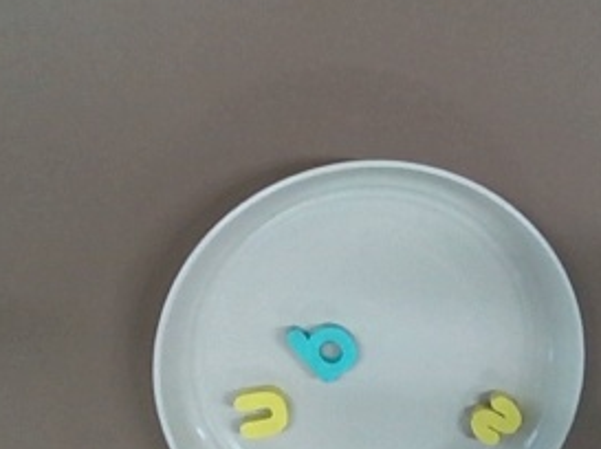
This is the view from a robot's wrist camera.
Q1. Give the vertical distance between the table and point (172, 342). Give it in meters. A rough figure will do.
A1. ~0.02 metres

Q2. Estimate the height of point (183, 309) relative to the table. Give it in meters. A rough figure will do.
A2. ~0.02 metres

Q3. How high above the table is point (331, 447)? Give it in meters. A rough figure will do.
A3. ~0.00 metres

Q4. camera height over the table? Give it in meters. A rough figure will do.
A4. ~0.39 metres

